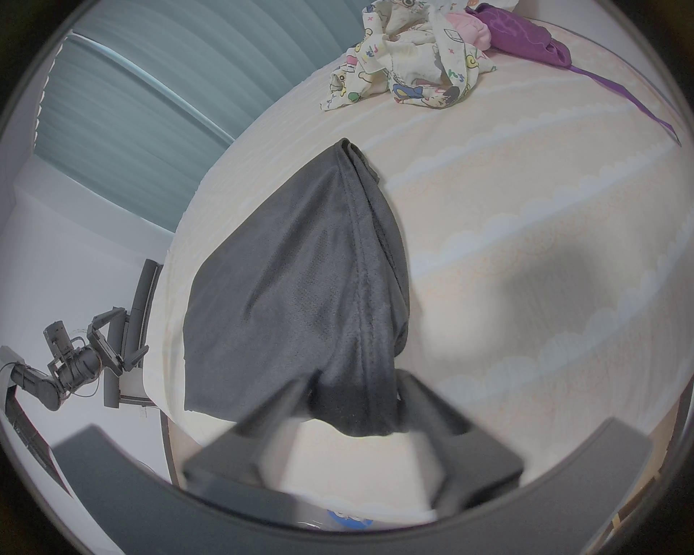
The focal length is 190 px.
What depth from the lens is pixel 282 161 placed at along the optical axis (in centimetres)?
28.4

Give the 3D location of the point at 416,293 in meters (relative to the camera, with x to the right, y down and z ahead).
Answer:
(0.042, 0.009, 0.109)

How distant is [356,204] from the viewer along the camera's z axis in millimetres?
154

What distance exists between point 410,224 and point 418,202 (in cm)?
1.9

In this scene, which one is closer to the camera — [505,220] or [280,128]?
[505,220]

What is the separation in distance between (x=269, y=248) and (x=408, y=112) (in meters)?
0.224

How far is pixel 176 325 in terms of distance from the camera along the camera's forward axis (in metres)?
0.338

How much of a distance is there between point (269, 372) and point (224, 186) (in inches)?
22.65

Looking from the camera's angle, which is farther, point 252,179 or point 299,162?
point 252,179

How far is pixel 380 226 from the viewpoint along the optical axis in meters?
0.145

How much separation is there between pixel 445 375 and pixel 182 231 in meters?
1.095

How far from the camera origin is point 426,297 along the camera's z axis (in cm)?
10.3

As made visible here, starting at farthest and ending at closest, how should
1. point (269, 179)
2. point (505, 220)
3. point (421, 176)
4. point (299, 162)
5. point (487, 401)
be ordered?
1. point (269, 179)
2. point (299, 162)
3. point (421, 176)
4. point (505, 220)
5. point (487, 401)

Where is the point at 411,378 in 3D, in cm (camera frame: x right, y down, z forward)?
(3.6, 5.6, 9.4)

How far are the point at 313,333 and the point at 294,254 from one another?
0.080 m

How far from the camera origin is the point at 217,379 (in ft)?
0.631

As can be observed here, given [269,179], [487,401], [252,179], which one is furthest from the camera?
[252,179]

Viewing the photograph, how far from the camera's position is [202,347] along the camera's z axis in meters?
0.224

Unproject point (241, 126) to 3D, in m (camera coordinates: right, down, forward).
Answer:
(-0.828, -1.190, 1.101)

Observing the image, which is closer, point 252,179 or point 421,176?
point 421,176

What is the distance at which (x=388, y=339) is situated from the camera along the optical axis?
11.0 centimetres

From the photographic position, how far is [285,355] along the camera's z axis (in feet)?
0.494

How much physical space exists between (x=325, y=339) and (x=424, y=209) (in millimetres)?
119
